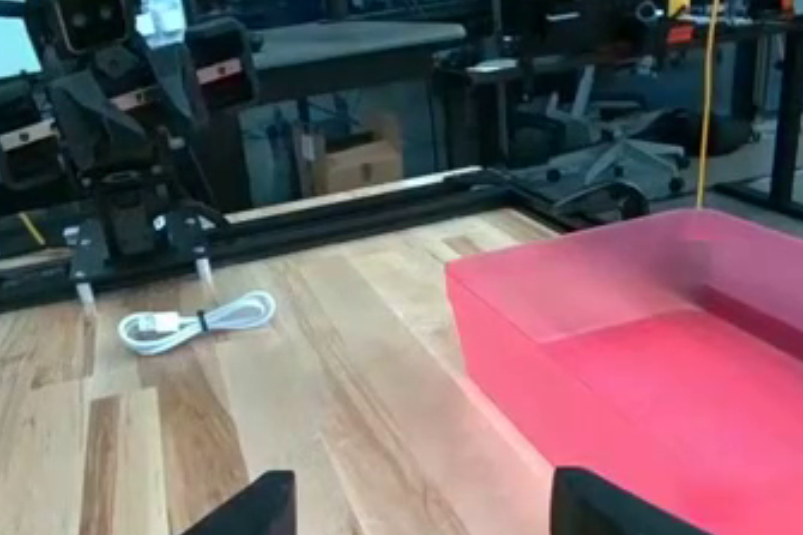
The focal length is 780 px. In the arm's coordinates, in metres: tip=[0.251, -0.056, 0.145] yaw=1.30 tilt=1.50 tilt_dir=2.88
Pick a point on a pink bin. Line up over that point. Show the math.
Pink bin: at (777, 401)
Spot straight below the gripper: below the picture
Offset right in the picture ≈ 0.199 m
Offset up in the picture ≈ 0.281 m
Picture right, in the arm's axes = (cos(yaw), sin(yaw)) = (cos(1.30), sin(1.30)) = (0.267, 0.964)
Picture up, in the arm's axes = (-sin(yaw), cos(yaw)) = (-0.964, 0.267)
Move = offset right × picture right + offset up × picture up = 0.199 × (0.267, 0.964) + 0.281 × (-0.964, 0.267) = (-0.218, 0.267) m
New position = tip + move = (0.251, -0.056) + (-0.218, 0.267) = (0.033, 0.211) m
Length of the move = √((-0.218)² + 0.267²) = 0.345 m
Already lined up (within 0.02 m)? 0.345 ≥ 0.02, so no
